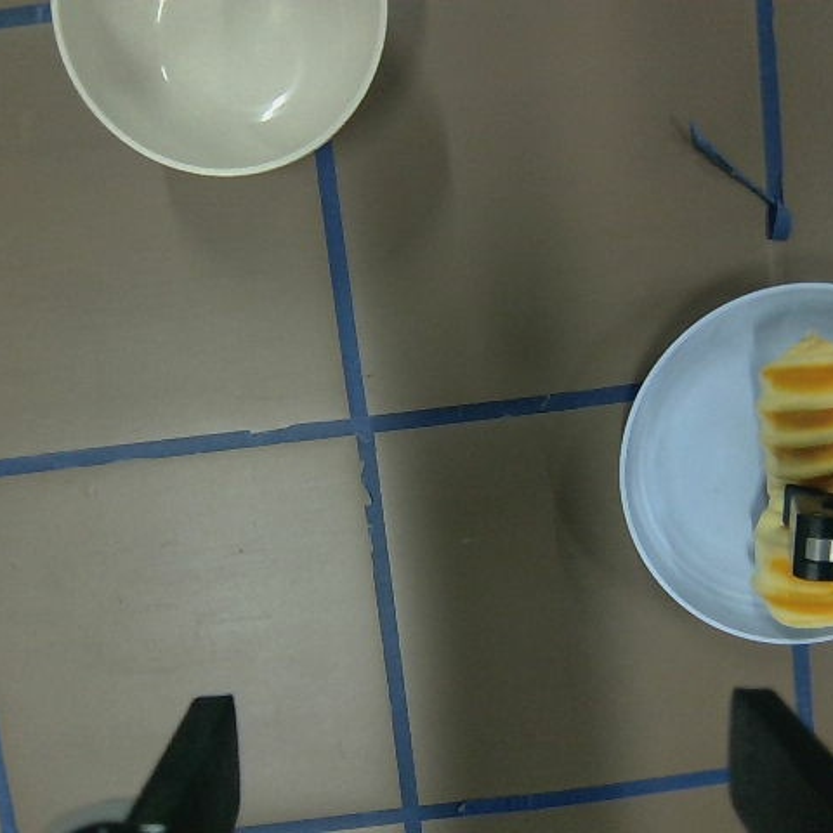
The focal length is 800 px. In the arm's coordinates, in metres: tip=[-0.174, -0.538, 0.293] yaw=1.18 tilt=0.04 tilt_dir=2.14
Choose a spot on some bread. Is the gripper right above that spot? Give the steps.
Bread: pixel (819, 434)
Spot straight below the gripper: (428, 480)
Offset right in the image ≈ 0.199 m
Offset up in the image ≈ 0.027 m
Image right, in the arm's axes = (cos(yaw), sin(yaw)) = (cos(1.18), sin(1.18)) = (0.381, 0.925)
Image up, in the arm's axes = (-sin(yaw), cos(yaw)) = (-0.925, 0.381)
Move = offset right × image right + offset up × image up = 0.199 × (0.381, 0.925) + 0.027 × (-0.925, 0.381) = (0.051, 0.194) m
Target = tip + move = (-0.174, -0.538) + (0.051, 0.194) = (-0.123, -0.344) m
Length of the move = √(0.051² + 0.194²) = 0.201 m
Lined up (within 0.02 m)? 0.201 ≥ 0.02, so no
